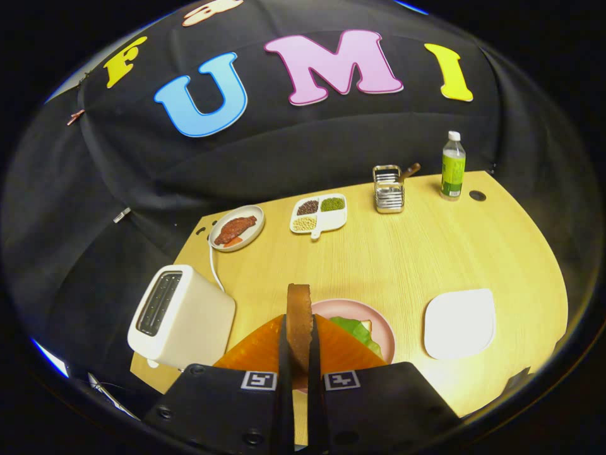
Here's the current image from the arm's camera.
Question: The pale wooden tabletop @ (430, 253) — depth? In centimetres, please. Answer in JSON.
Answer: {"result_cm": 37.7}

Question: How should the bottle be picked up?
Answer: Grip it gently around the middle and keep it upright.

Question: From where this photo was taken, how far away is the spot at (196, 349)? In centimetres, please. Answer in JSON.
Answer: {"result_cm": 25.3}

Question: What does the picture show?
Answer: A gripper holds a brown slice of something over a pink plate on a wooden table, with a toaster, other dishes and a bottle around it and colourful letters on a dark cloth behind.

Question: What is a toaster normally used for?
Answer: It is used to brown slices of bread with heat.

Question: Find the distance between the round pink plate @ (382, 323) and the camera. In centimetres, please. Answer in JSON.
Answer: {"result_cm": 29.3}

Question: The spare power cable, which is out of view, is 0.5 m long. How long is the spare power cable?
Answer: 0.5 m

